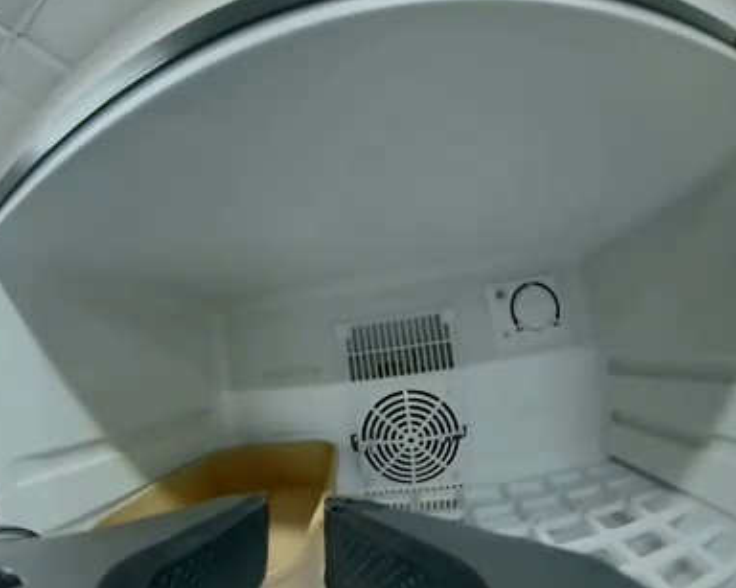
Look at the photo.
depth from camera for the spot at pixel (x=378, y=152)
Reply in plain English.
The spot at pixel (x=378, y=152) is at a depth of 0.103 m.
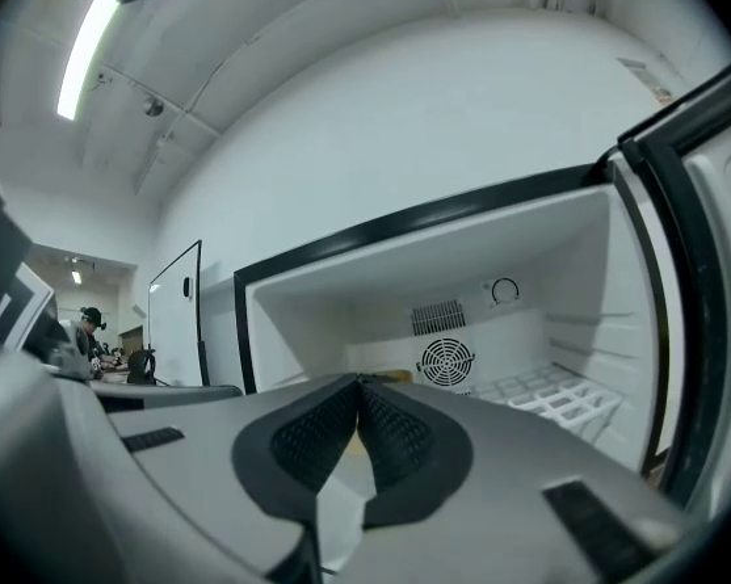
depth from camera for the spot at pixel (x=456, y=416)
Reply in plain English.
The spot at pixel (x=456, y=416) is at a depth of 0.059 m.
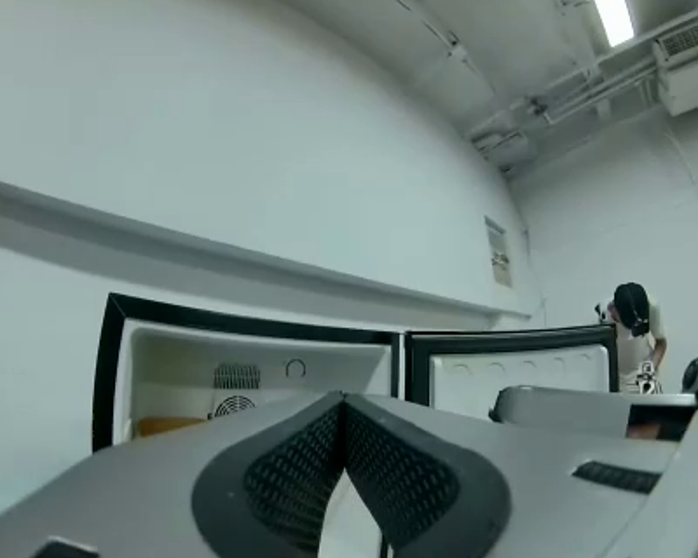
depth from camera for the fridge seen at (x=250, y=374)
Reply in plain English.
The fridge seen at (x=250, y=374) is at a depth of 0.472 m.
